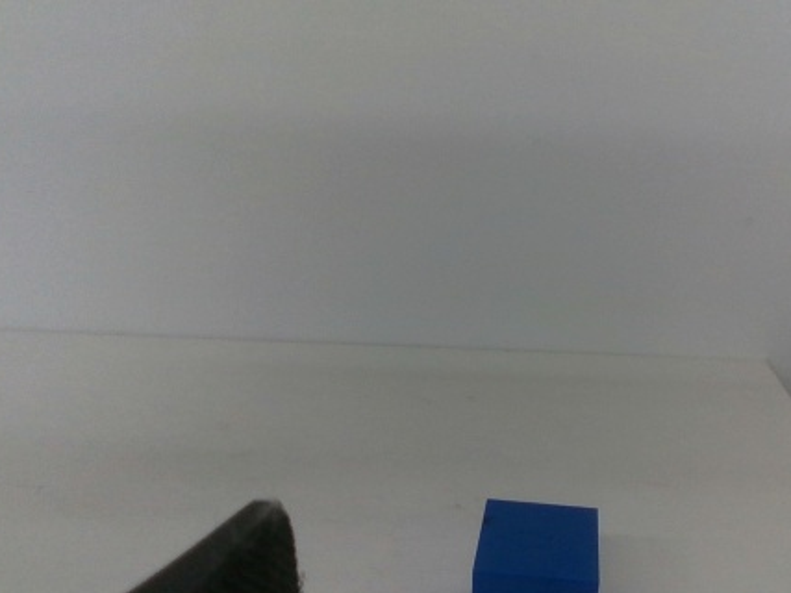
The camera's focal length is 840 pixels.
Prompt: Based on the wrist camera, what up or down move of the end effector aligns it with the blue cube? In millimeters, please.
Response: down 128 mm

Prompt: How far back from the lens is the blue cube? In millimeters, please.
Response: roughly 324 mm

